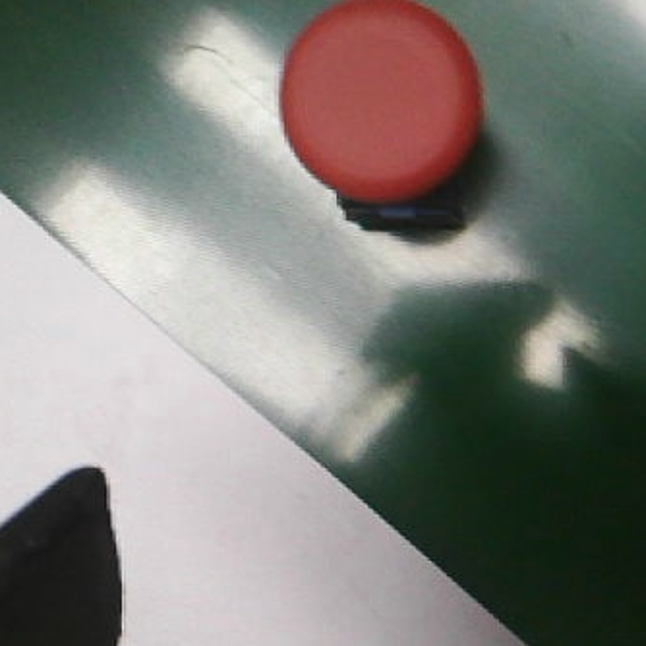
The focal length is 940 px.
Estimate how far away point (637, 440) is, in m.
0.236
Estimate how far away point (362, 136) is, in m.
0.173
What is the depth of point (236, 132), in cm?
24.4
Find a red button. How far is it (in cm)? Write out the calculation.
Position in the image: (383, 103)
Endpoints: (281, 99), (480, 99)
Apparent size = 480 − 281 = 199 px
Real size ≈ 3.7 cm
Distance = focal length × real size / apparent size = 940 × 3.7 / 199 = 17.5 cm
